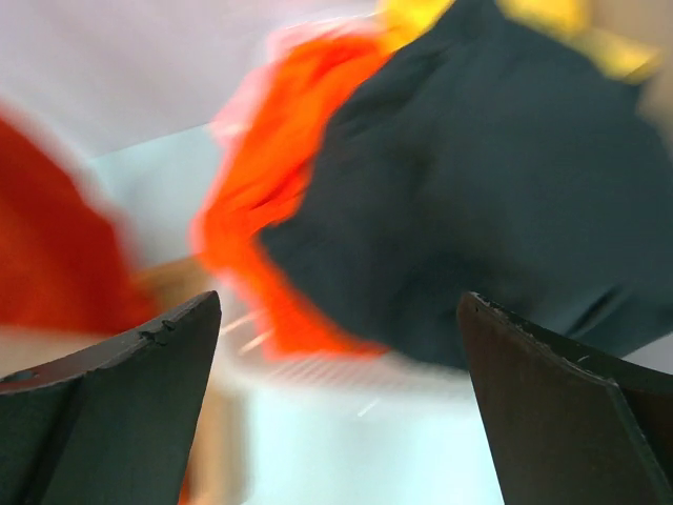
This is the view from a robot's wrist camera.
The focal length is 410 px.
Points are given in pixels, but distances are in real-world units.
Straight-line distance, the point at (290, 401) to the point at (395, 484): 11.6 cm.
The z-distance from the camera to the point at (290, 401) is 38.4 cm.
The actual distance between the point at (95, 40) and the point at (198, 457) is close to 40.0 cm.
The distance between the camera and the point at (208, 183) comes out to 49.9 cm.
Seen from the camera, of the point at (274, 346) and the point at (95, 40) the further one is the point at (95, 40).
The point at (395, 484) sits 33.9 cm from the camera.
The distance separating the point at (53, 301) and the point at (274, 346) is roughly 19.7 cm.
